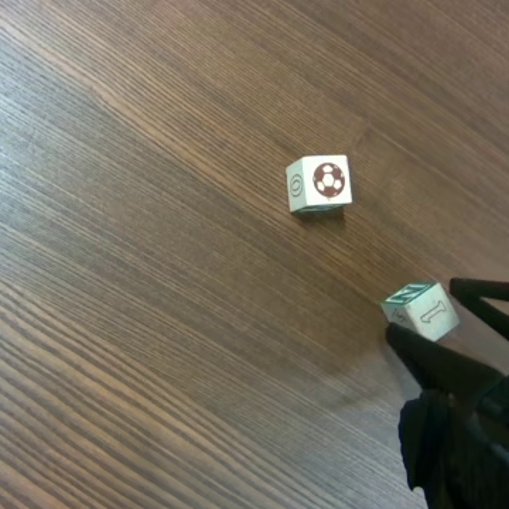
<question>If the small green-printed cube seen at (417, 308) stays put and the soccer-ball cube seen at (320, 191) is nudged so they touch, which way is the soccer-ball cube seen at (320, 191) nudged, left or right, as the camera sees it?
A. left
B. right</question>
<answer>B</answer>
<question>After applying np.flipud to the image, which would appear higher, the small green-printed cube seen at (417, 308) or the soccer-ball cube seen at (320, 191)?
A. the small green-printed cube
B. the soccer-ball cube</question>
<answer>A</answer>
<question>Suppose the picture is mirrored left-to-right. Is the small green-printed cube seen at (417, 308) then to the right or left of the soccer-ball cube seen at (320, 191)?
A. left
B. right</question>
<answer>A</answer>
